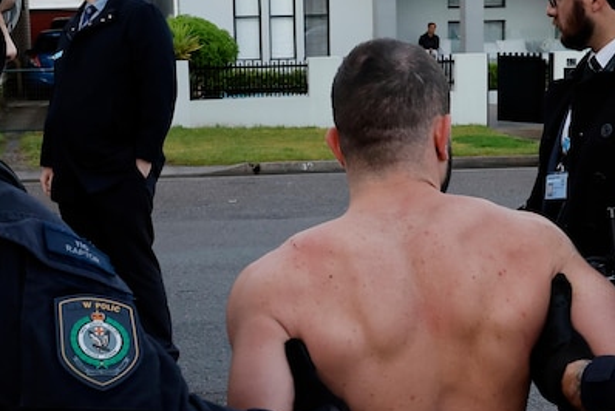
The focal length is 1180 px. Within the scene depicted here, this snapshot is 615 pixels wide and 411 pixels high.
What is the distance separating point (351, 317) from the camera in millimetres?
2225

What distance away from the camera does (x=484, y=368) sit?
2.25 m

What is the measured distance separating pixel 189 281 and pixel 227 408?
6.35 meters

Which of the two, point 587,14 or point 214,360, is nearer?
point 587,14

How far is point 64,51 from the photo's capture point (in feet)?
19.9

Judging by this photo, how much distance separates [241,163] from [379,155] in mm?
12520

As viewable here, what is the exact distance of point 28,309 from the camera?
1644mm

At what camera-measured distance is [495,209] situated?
7.75 feet

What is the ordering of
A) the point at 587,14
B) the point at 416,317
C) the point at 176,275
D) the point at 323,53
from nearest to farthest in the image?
the point at 416,317, the point at 587,14, the point at 176,275, the point at 323,53

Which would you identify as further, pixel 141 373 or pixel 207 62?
pixel 207 62

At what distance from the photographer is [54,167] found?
235 inches

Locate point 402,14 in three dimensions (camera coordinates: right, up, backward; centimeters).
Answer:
(226, 453, -2802)

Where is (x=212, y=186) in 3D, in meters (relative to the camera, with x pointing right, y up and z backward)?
(-1.08, 0.22, -13.46)

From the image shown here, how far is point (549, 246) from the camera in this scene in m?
2.32

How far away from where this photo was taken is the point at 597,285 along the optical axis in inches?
90.4

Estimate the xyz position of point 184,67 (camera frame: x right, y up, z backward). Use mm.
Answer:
(-1996, 2249, -19344)

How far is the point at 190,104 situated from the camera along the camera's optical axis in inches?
789

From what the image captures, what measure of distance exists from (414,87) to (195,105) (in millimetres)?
17991

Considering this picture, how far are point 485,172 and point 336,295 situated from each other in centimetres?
1256

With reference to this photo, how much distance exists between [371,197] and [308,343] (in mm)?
325

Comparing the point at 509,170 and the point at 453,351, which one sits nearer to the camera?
the point at 453,351

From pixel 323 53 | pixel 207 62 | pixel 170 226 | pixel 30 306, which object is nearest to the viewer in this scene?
pixel 30 306

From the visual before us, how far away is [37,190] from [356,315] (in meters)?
11.8
